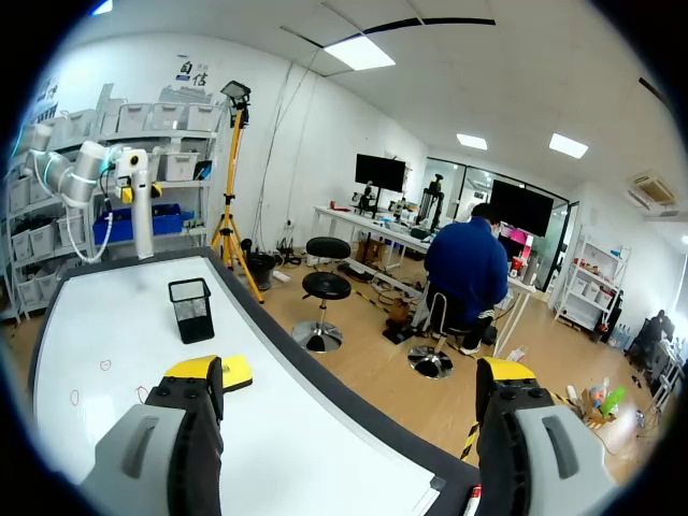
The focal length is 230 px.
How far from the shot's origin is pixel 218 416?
0.073 metres

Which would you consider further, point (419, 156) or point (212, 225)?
point (419, 156)

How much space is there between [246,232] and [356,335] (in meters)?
1.854

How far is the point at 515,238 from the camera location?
5.236ft

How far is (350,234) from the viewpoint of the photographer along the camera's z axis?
413.7 cm

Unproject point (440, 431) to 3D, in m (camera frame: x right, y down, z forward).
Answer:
(0.514, 0.956, 0.948)

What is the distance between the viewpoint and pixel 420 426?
38.87 inches

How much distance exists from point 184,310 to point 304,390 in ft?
0.807

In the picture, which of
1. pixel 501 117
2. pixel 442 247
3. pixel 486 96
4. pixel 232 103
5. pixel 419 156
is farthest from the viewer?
pixel 419 156

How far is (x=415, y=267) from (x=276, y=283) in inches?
96.46

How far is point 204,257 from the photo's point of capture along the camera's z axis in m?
0.682

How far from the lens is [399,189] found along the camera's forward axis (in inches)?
93.36

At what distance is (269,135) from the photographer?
91.14 inches

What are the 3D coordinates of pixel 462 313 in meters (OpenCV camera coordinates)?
(0.649, 0.288, 1.165)

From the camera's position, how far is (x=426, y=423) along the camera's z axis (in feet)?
3.312

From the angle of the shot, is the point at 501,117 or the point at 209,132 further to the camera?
the point at 501,117

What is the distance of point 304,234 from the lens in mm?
3349

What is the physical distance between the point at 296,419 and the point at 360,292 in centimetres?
219.8

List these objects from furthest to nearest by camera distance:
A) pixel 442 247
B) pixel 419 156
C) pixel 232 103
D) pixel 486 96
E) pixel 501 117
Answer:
pixel 419 156, pixel 501 117, pixel 486 96, pixel 232 103, pixel 442 247

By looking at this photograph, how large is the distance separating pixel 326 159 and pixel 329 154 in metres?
0.107

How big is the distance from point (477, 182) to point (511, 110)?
308.5 cm

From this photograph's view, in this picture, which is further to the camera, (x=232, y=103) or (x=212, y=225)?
(x=212, y=225)

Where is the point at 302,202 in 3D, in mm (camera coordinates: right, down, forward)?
(-668, -860, 3100)
